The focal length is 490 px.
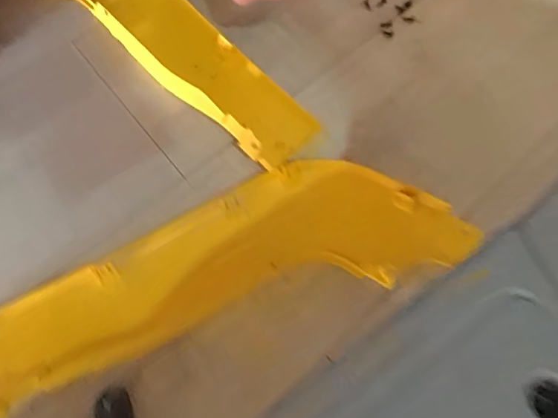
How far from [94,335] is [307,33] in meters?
0.363

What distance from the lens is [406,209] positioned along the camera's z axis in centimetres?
43.3

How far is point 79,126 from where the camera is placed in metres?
0.468

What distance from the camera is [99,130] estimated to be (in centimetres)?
46.8

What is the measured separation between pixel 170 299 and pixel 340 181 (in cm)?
18.1

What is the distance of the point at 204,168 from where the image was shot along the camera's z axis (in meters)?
0.469

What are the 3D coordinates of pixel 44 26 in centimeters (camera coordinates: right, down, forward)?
(-25.4, -19.6, 48.6)

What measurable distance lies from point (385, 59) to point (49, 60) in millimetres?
357

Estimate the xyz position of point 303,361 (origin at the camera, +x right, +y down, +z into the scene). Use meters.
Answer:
(0.019, 0.126, 0.446)

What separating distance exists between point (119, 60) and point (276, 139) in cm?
18.9

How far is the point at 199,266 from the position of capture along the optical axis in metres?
0.434

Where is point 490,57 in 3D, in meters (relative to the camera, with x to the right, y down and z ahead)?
(0.228, -0.167, 0.530)

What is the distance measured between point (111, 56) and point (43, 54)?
7.1 centimetres

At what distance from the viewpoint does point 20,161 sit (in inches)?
17.87

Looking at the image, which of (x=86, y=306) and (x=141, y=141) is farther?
(x=141, y=141)

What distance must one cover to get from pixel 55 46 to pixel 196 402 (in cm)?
37.2

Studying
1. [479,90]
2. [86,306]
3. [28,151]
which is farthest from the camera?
[479,90]

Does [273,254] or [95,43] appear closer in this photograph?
[273,254]

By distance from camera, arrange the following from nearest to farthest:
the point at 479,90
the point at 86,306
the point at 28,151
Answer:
the point at 86,306 < the point at 28,151 < the point at 479,90

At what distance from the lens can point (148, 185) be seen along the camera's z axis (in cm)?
45.7

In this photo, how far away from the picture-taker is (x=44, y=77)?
0.474 metres

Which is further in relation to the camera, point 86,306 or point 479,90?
point 479,90

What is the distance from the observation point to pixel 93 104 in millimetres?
474
